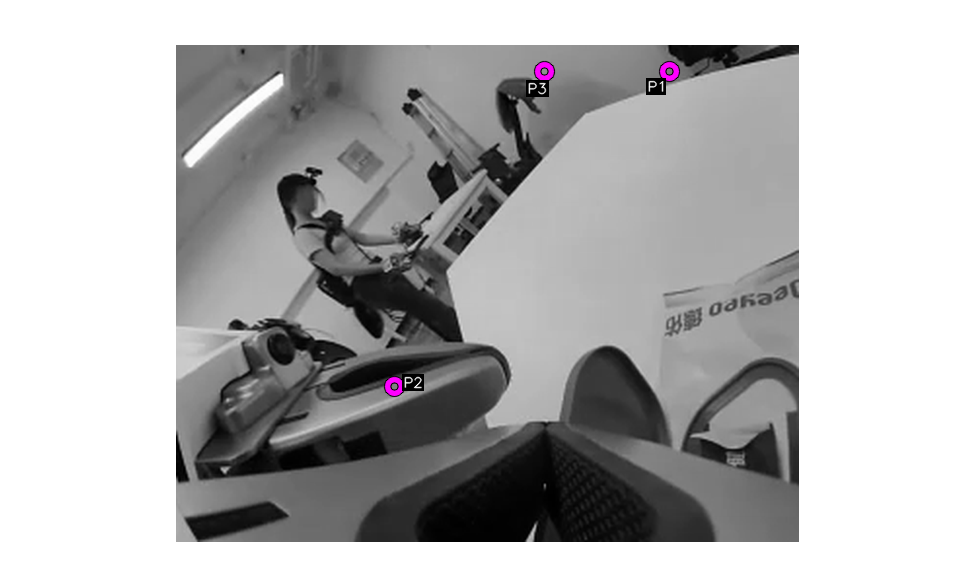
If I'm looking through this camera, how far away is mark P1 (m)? I'd say 1.68 m.
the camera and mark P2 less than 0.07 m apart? No
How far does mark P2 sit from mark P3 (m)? The distance is about 3.02 m.
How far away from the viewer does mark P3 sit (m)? 2.24 m.
